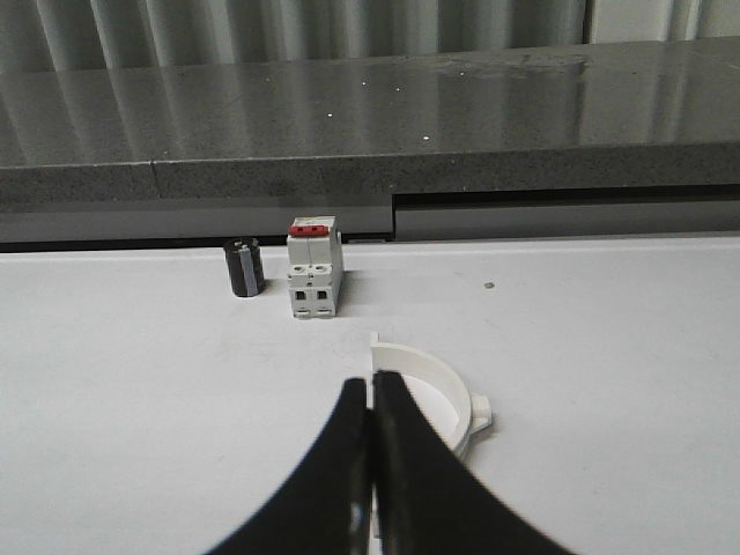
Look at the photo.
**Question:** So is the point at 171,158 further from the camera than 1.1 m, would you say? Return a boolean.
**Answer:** False

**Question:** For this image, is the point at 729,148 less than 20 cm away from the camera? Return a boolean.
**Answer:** False

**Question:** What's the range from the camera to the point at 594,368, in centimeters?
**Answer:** 39.5 cm

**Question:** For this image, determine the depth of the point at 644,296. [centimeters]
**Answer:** 47.0 cm

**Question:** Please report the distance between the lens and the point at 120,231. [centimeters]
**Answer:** 59.8 cm

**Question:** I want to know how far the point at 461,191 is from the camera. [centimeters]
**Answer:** 53.5 cm

